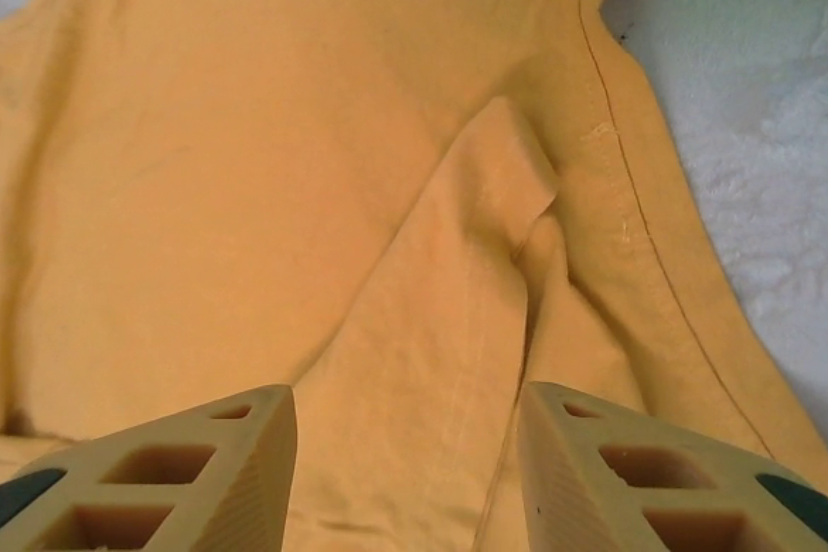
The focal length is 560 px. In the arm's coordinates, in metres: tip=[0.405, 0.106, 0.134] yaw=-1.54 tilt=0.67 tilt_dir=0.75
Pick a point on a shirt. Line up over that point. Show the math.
Shirt: at (309, 156)
Spot straight below the gripper: (565, 309)
Gap right in the image ≈ -0.113 m
Gap up in the image ≈ 0.061 m
Image right, in the arm's axes = (cos(yaw), sin(yaw)) = (cos(-1.54), sin(-1.54)) = (0.031, -1.000)
Image up, in the arm's axes = (-sin(yaw), cos(yaw)) = (1.000, 0.031)
Move = gap right · image right + gap up · image up = -0.113 · (0.031, -1.000) + 0.061 · (1.000, 0.031) = (0.057, 0.115) m
Goal = tip + move = (0.405, 0.106) + (0.057, 0.115) = (0.462, 0.221) m
Distance to move = √(0.057² + 0.115²) = 0.128 m
Lined up before the move (within 0.02 m)? 0.128 ≥ 0.02, so no
